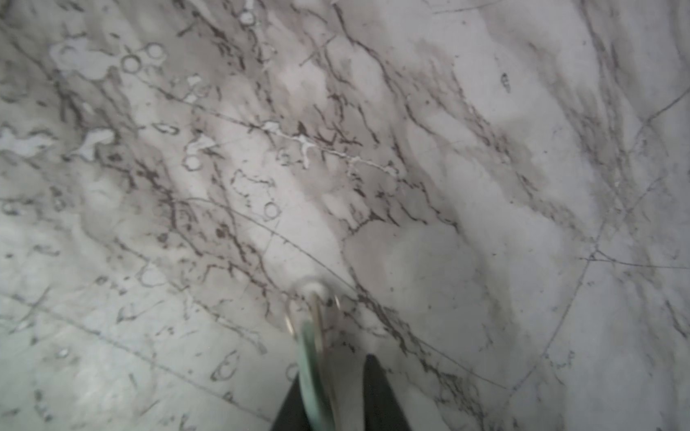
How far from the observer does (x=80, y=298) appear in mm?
78

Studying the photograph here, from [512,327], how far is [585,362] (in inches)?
2.15

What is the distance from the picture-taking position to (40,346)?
0.074 m

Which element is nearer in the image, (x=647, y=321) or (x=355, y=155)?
(x=355, y=155)

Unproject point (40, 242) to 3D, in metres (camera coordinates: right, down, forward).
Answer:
(-0.085, 0.007, 0.075)

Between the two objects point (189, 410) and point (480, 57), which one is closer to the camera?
point (189, 410)

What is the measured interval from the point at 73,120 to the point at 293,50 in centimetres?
7.2

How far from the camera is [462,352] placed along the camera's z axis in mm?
120

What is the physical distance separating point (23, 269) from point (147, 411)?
51mm

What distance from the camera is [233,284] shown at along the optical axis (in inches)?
3.59

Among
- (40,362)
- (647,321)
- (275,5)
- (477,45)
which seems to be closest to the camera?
(40,362)

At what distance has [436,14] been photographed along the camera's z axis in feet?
0.406

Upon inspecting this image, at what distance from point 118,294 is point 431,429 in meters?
0.124

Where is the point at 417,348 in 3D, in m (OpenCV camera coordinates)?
(0.030, 0.051, 0.113)

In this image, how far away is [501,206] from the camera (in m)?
0.131

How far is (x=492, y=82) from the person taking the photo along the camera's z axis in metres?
0.133

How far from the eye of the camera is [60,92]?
7.8cm
